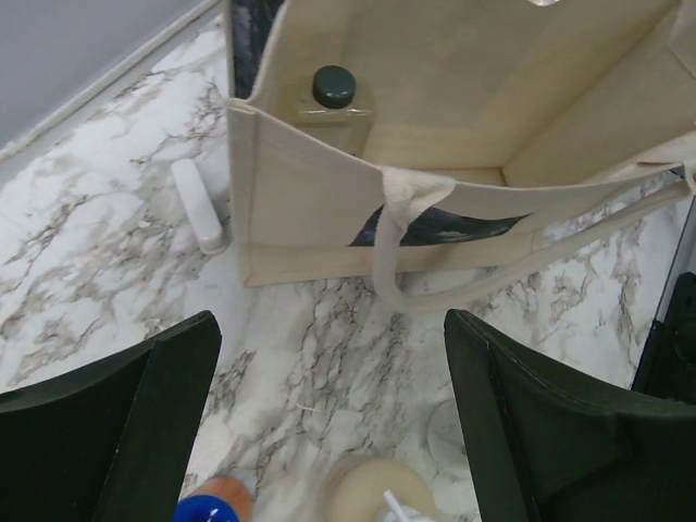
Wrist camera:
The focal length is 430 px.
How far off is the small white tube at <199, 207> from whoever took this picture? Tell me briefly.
I'd say 44.0 centimeters.
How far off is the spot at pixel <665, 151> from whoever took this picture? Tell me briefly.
I'd say 25.9 centimeters.
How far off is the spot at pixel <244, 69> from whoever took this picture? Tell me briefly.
I'd say 31.2 centimeters.
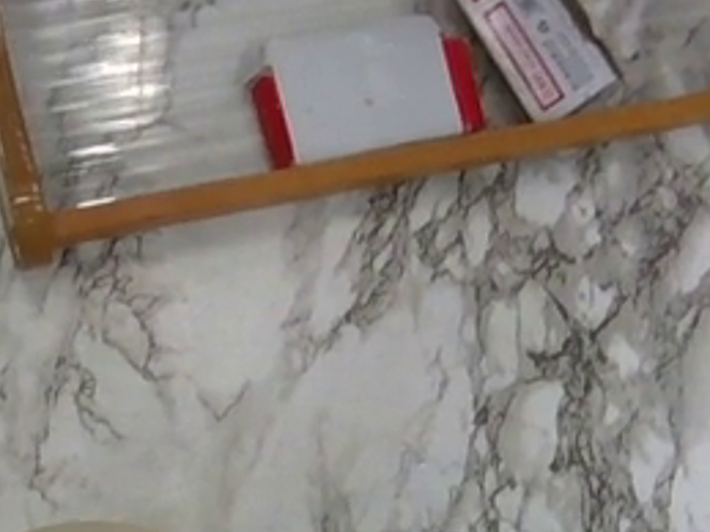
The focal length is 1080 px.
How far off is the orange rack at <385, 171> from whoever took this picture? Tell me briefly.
I'd say 39.0 centimeters.
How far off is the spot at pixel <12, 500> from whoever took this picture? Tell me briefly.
I'd say 34.4 centimeters.
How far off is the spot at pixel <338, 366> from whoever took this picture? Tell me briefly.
I'd say 39.5 centimeters.
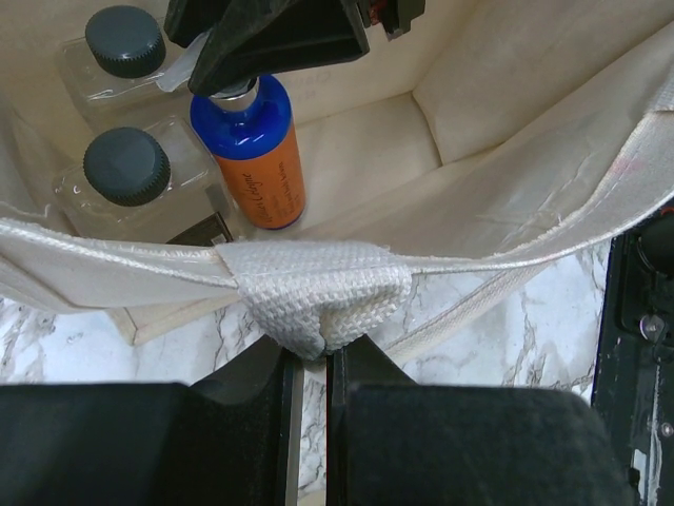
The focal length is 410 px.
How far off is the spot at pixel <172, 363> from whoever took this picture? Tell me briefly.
I'd say 33.7 centimeters.
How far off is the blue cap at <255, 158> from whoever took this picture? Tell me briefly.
I'd say 22.8 centimeters.
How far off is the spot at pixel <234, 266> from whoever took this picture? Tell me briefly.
I'd say 8.7 centimeters.
